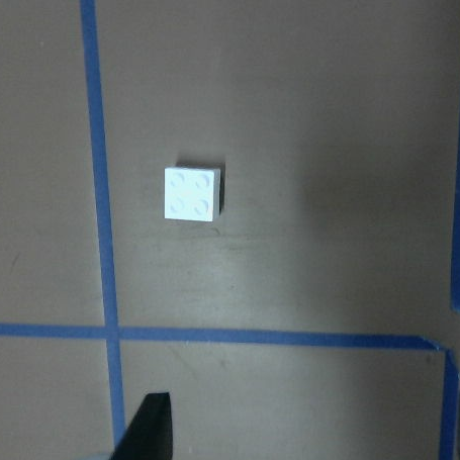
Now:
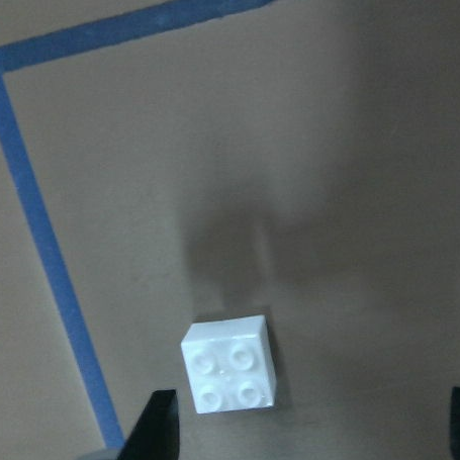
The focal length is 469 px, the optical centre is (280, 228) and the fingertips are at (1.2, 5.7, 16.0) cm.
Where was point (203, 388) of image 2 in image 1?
[172, 200]
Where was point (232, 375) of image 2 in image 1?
[191, 196]
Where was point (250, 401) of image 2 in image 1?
[198, 215]
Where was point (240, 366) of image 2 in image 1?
[197, 190]
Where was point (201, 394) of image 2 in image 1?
[170, 205]
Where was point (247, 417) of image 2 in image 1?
[194, 227]
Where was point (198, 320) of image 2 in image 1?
[179, 164]
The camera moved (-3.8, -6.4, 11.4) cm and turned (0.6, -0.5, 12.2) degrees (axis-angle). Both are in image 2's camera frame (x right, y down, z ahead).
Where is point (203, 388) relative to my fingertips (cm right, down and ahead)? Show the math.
Same point in image 1: (172, 200)
Lens distortion: small
With the camera's turn undone = (172, 200) rotated by (-0.6, 0.5, -12.2) degrees = (173, 228)
Parallax in y = 228 − 388 = -160 px
Pixels from centre = 228 − 228 = 0 px
Depth = (focal length × move down − pixels from centre × move ahead) / parallax = (469 × (-6.4) − 0 × 11.4) / (-160) = (-3001.6 − 0) / (-160) = -3001.6 / (-160) = 18.8 cm
Right of the camera = (x − centre x) × depth / focal length = (203 − 280) × 18.8 / 469 = -3.1 cm
Down from the camera = (y − centre y) × depth / focal length = (388 − 228) × 18.8 / 469 = 6.4 cm
From the fingertips = (right, down, depth) − fingertips = (-3.1, 6.4, 18.8) − (1.2, 5.7, 16.0) = (-4.3, 0.7, 2.8) cm
If I closed now, would that point be between the fingertips? no
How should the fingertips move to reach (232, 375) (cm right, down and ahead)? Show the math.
Same point in image 1: (191, 196)
Lens distortion: small
With the camera's turn undone = (191, 196) rotated by (-0.6, 0.5, -12.2) degrees = (191, 220)
Parallax in y = 220 − 375 = -155 px
Pixels from centre = 220 − 228 = -8 px
Depth = (focal length × move down − pixels from centre × move ahead) / parallax = (469 × (-6.4) − (-8) × 11.4) / (-155) = (-3001.6 − (-91.2)) / (-155) = -2910.4 / (-155) = 18.8 cm
Right of the camera = (x − centre x) × depth / focal length = (232 − 280) × 18.8 / 469 = -1.9 cm
Down from the camera = (y − centre y) × depth / focal length = (375 − 228) × 18.8 / 469 = 5.9 cm
From the fingertips = (right, down, depth) − fingertips = (-1.9, 5.9, 18.8) − (1.2, 5.7, 16.0) = (-3.1, 0.2, 2.8) cm
If I closed now, would that point be between the fingertips? no
